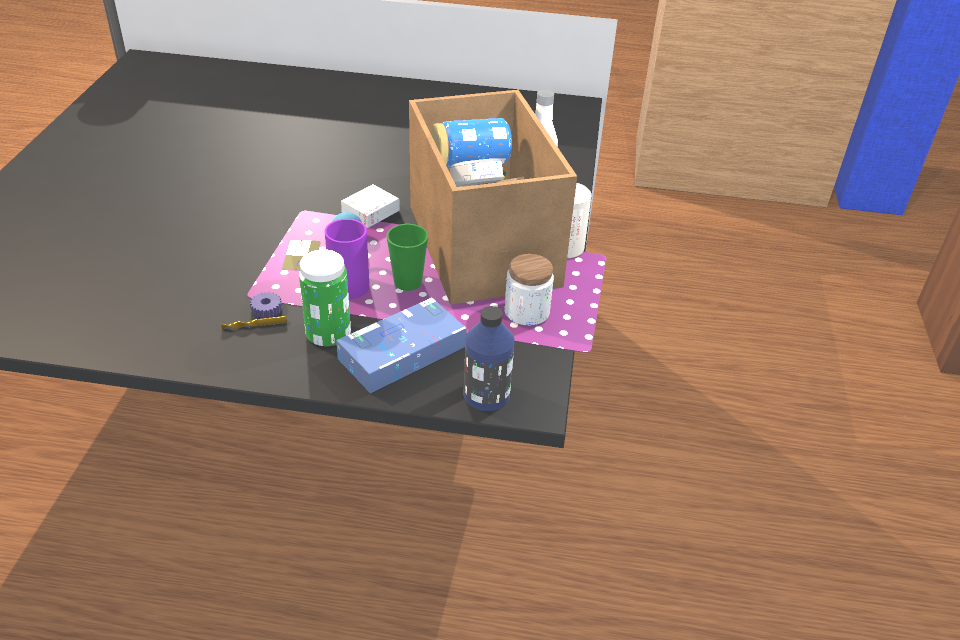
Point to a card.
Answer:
(297, 252)

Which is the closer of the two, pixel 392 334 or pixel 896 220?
pixel 392 334

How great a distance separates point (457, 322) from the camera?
1.421 meters

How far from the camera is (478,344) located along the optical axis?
4.156ft

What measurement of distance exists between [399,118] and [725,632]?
4.098 ft

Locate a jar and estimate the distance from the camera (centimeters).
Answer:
(473,140), 155.4 centimeters

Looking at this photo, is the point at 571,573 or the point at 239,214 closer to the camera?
the point at 239,214

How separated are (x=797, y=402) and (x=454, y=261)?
117.5 cm

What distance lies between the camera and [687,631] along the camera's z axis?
1.761m

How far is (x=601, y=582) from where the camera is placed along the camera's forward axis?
72.33 inches

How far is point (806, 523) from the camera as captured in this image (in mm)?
1969

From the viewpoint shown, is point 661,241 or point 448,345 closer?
point 448,345

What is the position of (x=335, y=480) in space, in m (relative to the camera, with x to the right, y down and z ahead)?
(-0.317, 0.352, 2.010)

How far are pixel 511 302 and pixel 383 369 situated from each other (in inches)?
9.75

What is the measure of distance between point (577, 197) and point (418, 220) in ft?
1.000

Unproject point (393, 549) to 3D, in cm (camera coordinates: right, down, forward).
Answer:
(-17.7, 47.1, 187.9)

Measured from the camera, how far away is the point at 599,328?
7.988 feet

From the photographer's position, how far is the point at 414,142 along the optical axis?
5.257ft

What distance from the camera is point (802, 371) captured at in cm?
233.6
